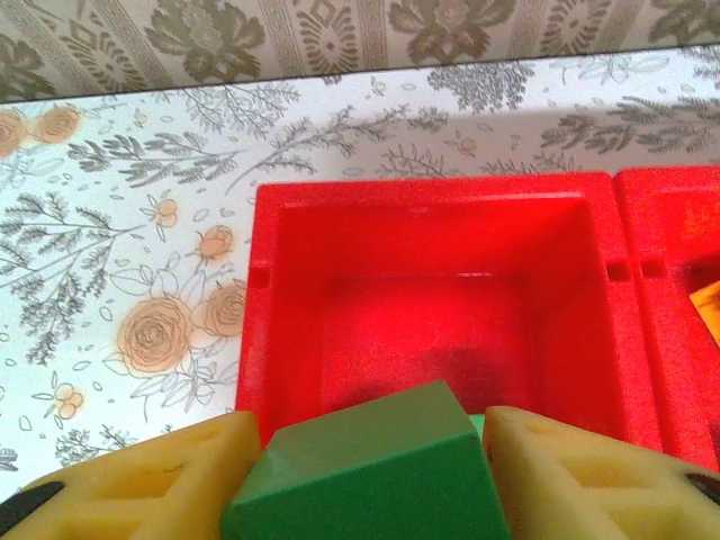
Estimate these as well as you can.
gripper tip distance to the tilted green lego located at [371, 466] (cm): 3
